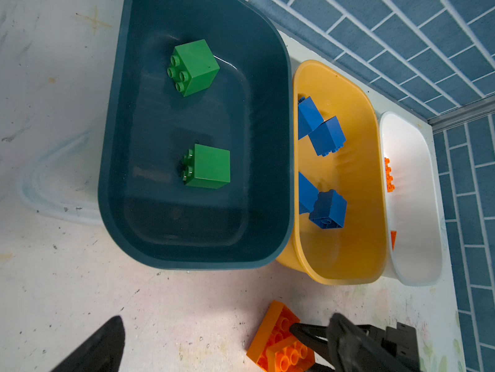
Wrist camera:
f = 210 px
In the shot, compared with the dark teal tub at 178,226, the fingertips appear lower.
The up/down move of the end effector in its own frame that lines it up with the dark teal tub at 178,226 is 3.0 centimetres down.
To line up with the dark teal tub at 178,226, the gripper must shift left.
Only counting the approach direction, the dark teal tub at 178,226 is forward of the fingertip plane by 11.9 centimetres.
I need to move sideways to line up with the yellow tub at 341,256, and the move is 17.0 centimetres to the right.
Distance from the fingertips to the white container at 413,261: 39.8 centimetres.
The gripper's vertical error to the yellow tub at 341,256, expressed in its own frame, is 11.4 centimetres down.
